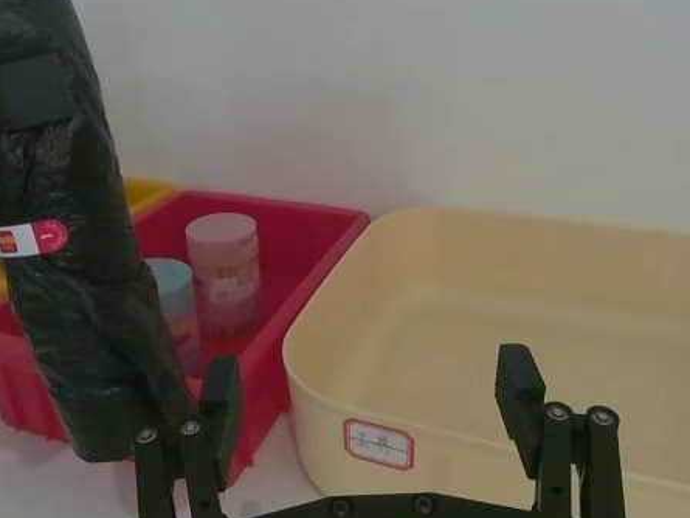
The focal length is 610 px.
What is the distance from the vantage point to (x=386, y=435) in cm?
26.6

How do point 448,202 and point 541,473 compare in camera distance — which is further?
point 448,202

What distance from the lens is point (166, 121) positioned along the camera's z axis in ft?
1.73

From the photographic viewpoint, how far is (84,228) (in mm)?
188

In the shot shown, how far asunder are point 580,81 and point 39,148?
0.36 metres

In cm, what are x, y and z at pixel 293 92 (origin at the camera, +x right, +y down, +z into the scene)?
(-4.1, -13.3, 48.1)

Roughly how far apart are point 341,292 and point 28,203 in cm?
23.9

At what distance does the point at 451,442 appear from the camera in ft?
0.84

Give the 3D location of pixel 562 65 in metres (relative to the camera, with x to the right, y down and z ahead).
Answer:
(0.149, -0.132, 0.411)

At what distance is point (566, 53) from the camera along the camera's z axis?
1.335ft

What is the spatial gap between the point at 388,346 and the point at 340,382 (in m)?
0.05

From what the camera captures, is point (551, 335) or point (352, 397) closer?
point (352, 397)

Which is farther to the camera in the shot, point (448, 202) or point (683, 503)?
point (448, 202)

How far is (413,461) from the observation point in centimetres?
26.9

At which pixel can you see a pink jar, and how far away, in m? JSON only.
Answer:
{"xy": [224, 273], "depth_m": 0.417}

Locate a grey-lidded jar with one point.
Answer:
[166,303]

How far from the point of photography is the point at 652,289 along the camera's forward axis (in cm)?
44.0

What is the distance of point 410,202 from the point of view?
490 mm

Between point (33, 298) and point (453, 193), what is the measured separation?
344 millimetres
